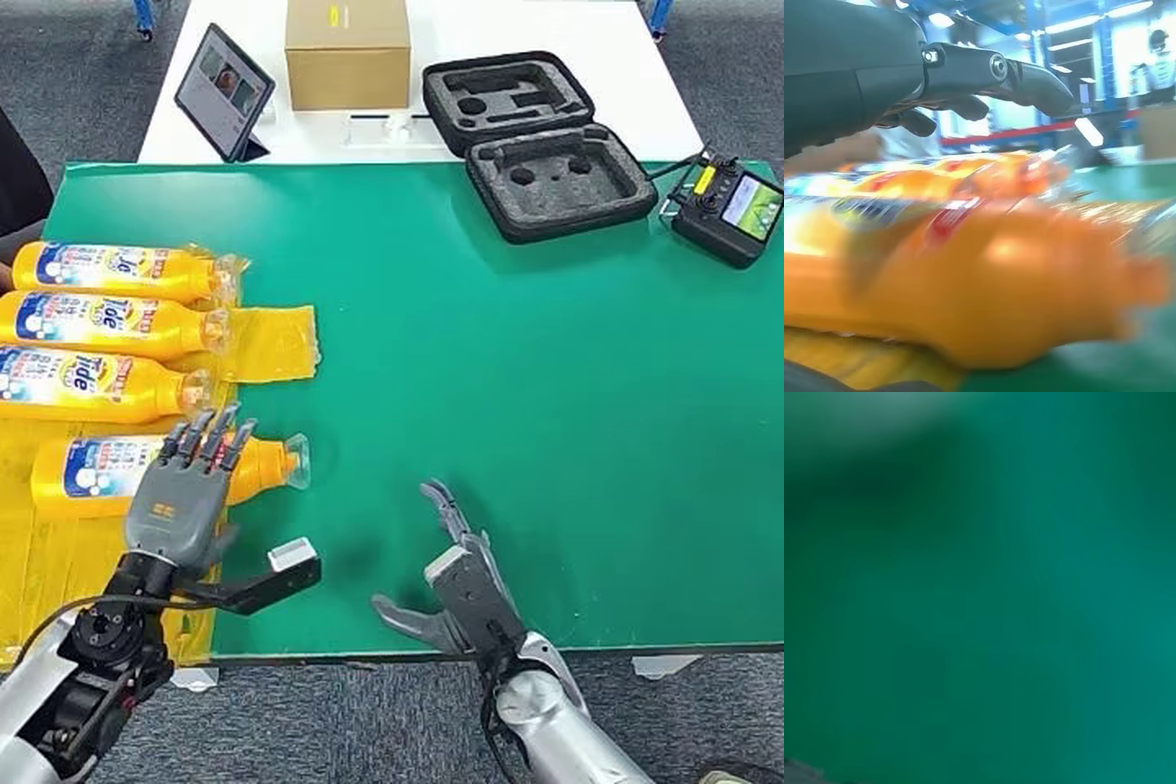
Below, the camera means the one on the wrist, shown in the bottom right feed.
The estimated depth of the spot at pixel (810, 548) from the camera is six inches.
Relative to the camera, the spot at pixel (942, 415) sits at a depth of seven inches.
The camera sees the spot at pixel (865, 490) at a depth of seven inches.
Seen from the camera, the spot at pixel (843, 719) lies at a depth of seven inches.
